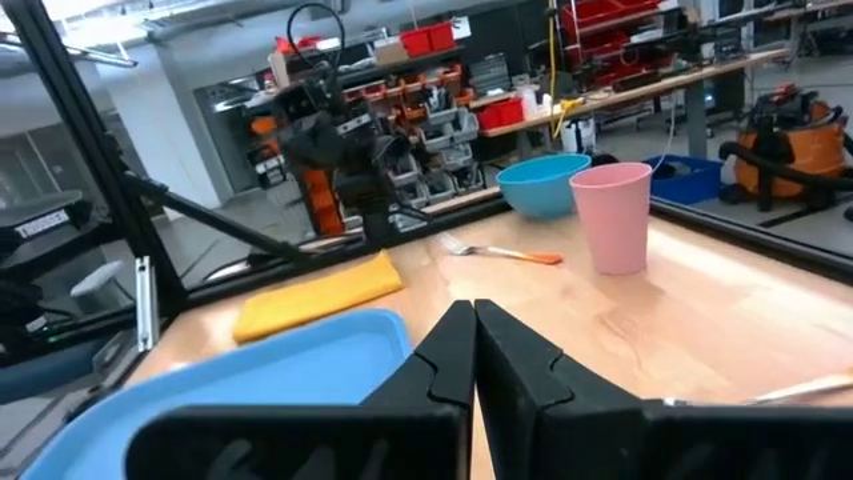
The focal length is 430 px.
remaining end effector advance to the pink cup? (in centimeters) Roughly is fine.
32
Looking down from my wrist, is the pink cup off to my left? Return a boolean.
False
